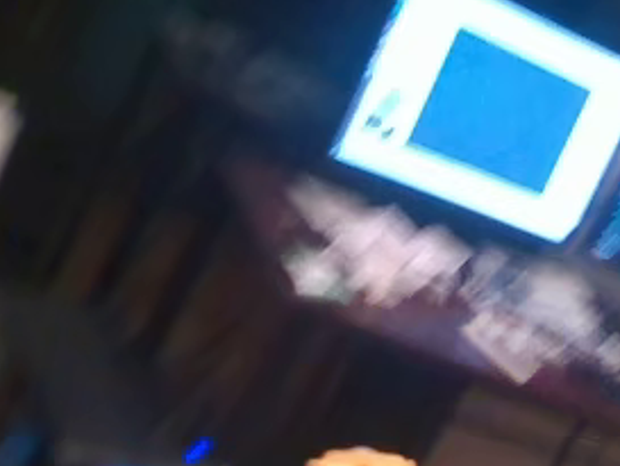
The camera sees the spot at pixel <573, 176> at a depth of 91.7 inches.
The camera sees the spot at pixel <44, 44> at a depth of 100.4 inches.
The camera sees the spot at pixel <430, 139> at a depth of 88.3 inches.
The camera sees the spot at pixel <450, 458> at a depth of 99.7 inches.
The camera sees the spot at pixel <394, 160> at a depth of 88.3 inches.
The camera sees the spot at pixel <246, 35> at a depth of 104.0 inches.
